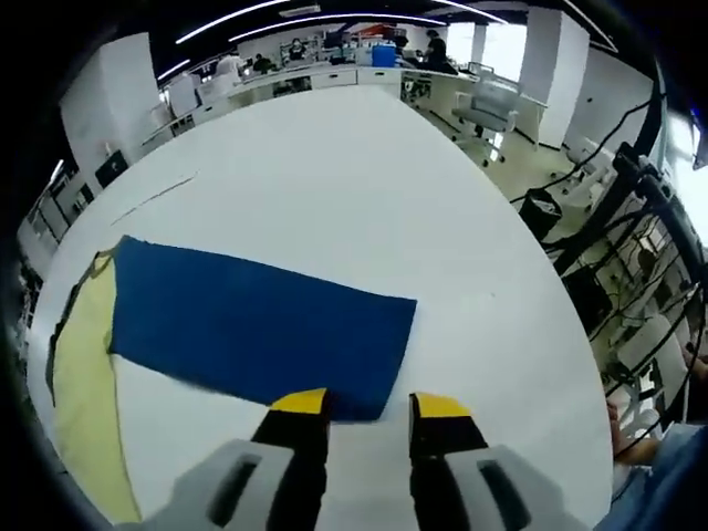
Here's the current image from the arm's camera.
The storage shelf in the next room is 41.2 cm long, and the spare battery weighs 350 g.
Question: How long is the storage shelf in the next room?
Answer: The storage shelf is 41.2 cm long.

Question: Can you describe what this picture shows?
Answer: A gripper with yellow-tipped jaws is over a white table with blue and yellow fabric on it, in an office-like room with people in the background.

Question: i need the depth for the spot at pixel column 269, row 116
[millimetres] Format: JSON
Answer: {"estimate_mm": 483}

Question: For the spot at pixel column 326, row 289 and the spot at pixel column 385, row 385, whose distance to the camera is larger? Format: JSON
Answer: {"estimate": "spot at pixel column 326, row 289"}

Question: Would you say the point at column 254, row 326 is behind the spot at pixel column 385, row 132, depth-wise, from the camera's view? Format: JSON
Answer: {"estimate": false}

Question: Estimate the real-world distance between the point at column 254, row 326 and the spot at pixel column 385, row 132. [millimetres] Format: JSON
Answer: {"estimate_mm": 380}

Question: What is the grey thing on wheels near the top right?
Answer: It is an office chair.

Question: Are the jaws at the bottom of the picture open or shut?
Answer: The jaws are open, with a gap between them.

